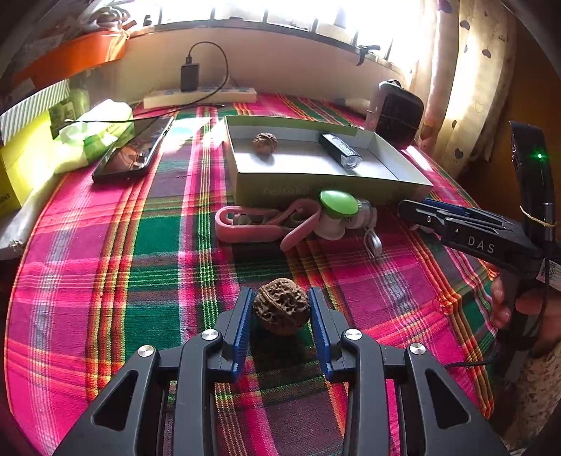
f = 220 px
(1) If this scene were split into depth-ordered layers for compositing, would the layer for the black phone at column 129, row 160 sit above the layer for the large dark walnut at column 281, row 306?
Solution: no
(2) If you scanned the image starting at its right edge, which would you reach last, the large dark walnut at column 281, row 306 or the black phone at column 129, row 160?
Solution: the black phone
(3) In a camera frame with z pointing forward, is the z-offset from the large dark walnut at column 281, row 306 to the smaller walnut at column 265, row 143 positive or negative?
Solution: positive
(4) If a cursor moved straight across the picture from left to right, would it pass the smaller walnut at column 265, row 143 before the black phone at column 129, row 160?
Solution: no
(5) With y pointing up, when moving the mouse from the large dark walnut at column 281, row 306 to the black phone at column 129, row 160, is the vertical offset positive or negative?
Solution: positive
